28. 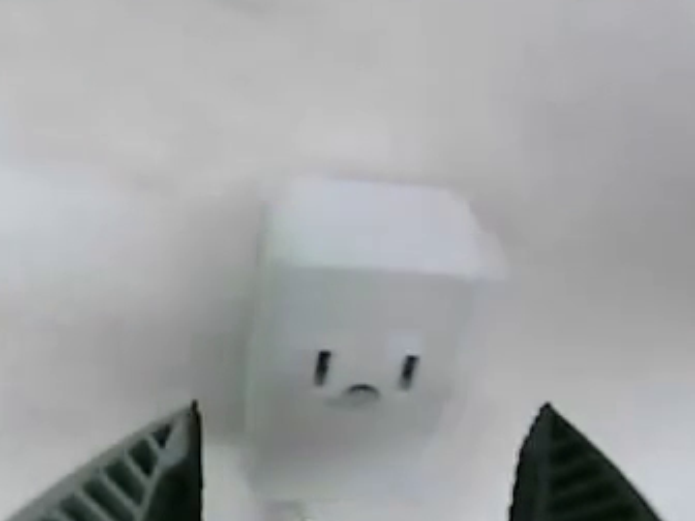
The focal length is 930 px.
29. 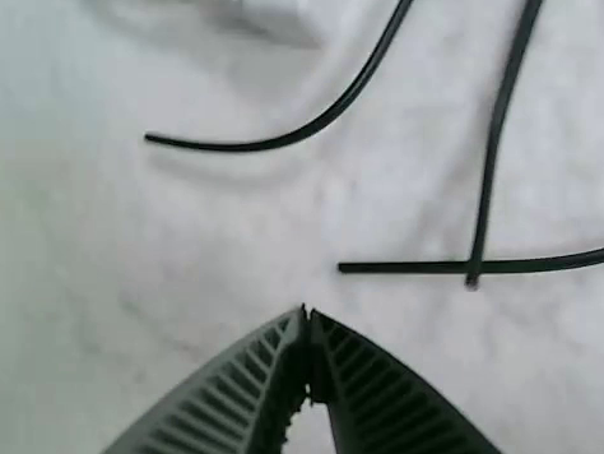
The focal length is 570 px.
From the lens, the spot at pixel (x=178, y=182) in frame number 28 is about 5.2 inches away.
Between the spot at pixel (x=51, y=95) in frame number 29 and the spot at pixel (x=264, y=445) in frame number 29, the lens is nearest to the spot at pixel (x=264, y=445) in frame number 29.
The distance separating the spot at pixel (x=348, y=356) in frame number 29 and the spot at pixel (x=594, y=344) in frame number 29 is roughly 3.9 inches.
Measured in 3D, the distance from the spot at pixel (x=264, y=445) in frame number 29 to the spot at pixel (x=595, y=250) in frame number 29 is 4.8 inches.
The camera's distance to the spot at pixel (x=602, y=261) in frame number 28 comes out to 5.9 inches.
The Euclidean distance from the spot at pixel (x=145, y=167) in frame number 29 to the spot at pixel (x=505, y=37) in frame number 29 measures 4.9 inches.
